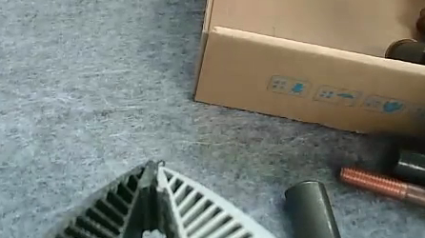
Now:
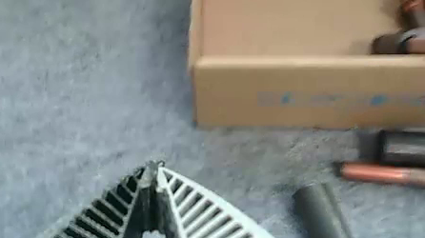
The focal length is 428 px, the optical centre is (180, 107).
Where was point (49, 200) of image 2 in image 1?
[17, 148]
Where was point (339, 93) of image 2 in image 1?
[355, 92]
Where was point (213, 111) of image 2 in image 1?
[217, 86]
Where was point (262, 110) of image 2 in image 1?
[268, 95]
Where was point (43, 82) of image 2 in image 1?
[30, 20]
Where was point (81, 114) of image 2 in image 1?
[68, 63]
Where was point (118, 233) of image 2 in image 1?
on the gripper
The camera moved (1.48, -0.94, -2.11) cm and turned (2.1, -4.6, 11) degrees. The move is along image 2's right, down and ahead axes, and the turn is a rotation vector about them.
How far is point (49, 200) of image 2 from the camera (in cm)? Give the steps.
In image 1: (17, 148)
Lens distortion: small
With the camera's turn undone = (17, 148) rotated by (-2.1, 4.6, -11) degrees = (66, 189)
Shift in x = 66 - 49 = 17 px
Pixels from centre = 66 - 180 = -114 px
Depth = (focal length · move right - pixels from centre · move ahead) / shift = (428 · 1.48 - (-114) · (-2.11)) / 17 = (633.44 - 240.54) / 17 = 392.9 / 17 = 23.1 cm
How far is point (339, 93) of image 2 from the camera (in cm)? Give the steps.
In image 1: (355, 92)
Lens distortion: small
With the camera's turn undone = (355, 92) rotated by (-2.1, 4.6, -11) degrees = (391, 70)
Shift in x = 391 - 339 = 52 px
Pixels from centre = 391 - 180 = 211 px
Depth = (focal length · move right - pixels from centre · move ahead) / shift = (428 · 1.48 - 211 · (-2.11)) / 52 = (633.44 - (-445.21)) / 52 = 1078.65 / 52 = 20.7 cm
